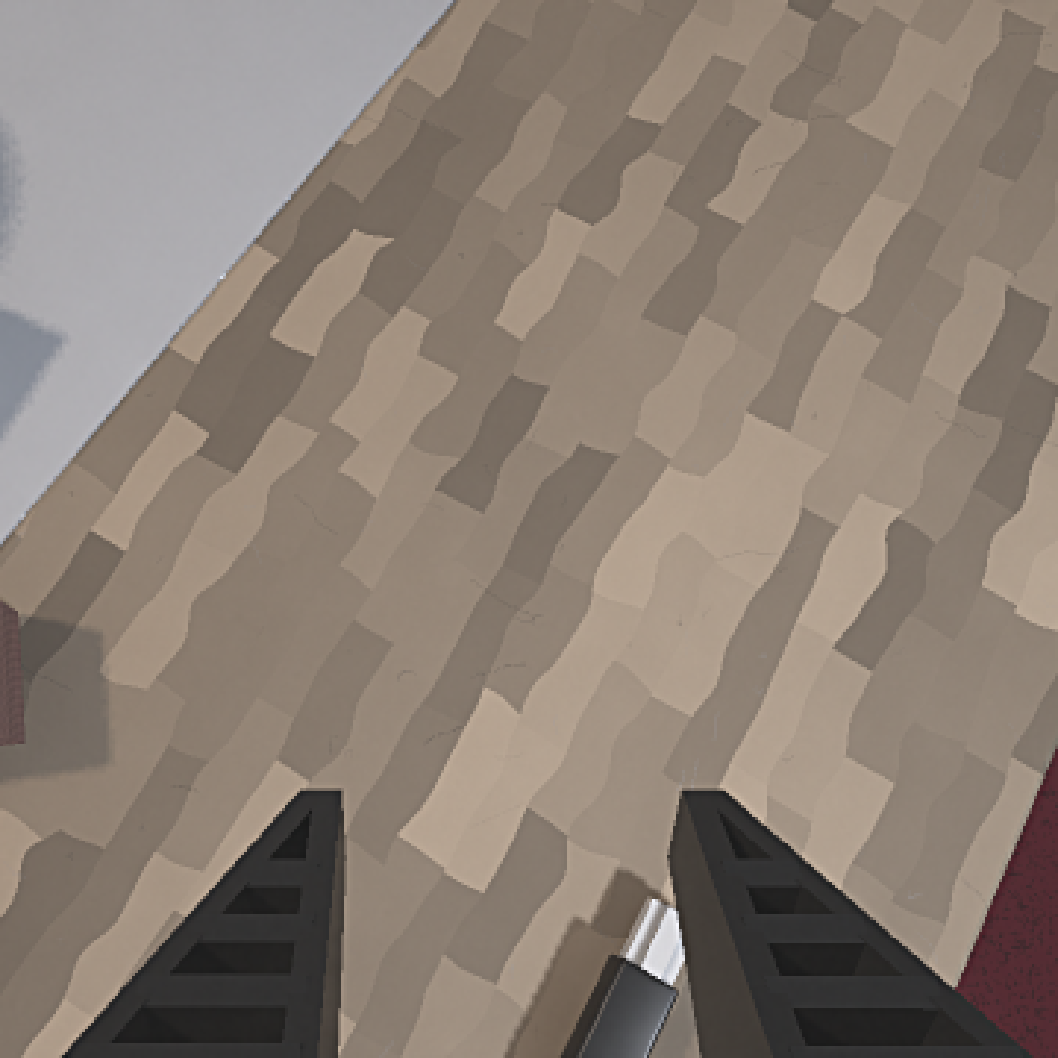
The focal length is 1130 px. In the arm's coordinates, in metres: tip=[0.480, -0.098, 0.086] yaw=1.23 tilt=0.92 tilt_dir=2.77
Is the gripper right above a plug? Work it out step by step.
Plug: at (633, 991)
Going straight down, the gripper lands at: (436, 843)
Gap right in the picture ≈ 0.042 m
Gap up in the picture ≈ -0.032 m
Picture right, in the arm's axes = (cos(yaw), sin(yaw)) = (cos(1.23), sin(1.23)) = (0.334, 0.942)
Picture up, in the arm's axes = (-sin(yaw), cos(yaw)) = (-0.942, 0.334)
Move = gap right × picture right + gap up × picture up = 0.042 × (0.334, 0.942) + (-0.032) × (-0.942, 0.334) = (0.044, 0.029) m
New position = tip + move = (0.480, -0.098) + (0.044, 0.029) = (0.524, -0.069) m
Length of the move = √(0.044² + 0.029²) = 0.053 m
Lined up (within 0.02 m)? 0.053 ≥ 0.02, so no
